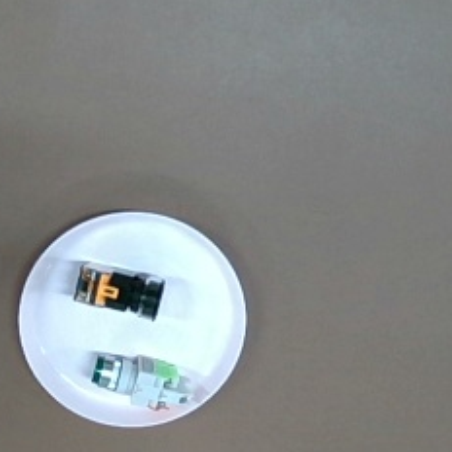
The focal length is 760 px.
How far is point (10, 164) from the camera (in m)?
0.591
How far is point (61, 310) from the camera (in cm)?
61.8
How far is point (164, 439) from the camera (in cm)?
65.5
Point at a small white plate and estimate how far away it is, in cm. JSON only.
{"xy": [199, 330], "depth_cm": 62.7}
